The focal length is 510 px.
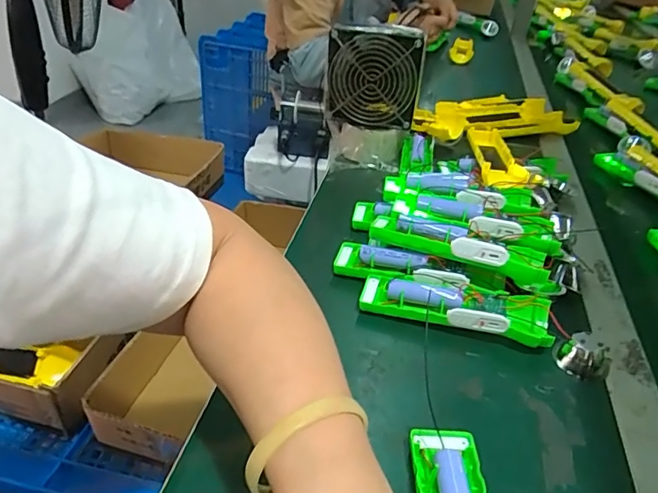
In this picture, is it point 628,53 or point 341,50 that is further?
point 628,53

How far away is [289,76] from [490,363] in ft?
3.117

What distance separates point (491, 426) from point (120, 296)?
0.896 ft

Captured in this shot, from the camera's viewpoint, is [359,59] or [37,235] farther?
[359,59]

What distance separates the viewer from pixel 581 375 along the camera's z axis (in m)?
0.418

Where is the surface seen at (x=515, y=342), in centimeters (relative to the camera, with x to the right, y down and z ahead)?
(16.1, 8.3, 43.9)

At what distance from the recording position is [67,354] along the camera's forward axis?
0.561 m

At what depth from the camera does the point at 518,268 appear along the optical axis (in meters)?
0.451

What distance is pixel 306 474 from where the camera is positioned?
0.199m

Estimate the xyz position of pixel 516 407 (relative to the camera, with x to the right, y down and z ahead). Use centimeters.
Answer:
(14.2, 12.2, 38.6)

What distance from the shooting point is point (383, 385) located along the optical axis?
0.396 metres

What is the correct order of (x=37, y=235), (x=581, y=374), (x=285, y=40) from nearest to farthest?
(x=37, y=235), (x=581, y=374), (x=285, y=40)

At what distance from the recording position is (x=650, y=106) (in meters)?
1.106

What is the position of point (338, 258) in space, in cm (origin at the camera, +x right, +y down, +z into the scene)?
(1.0, 1.3, 52.4)

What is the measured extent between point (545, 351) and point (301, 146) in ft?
2.457

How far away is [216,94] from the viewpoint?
2018mm

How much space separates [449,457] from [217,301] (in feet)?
0.579

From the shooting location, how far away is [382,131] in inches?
27.25

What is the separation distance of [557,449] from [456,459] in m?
0.088

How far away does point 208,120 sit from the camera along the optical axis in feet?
6.702

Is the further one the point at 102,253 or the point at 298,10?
the point at 298,10

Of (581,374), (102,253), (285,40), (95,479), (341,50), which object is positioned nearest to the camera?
(102,253)

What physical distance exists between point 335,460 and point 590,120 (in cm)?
88.3
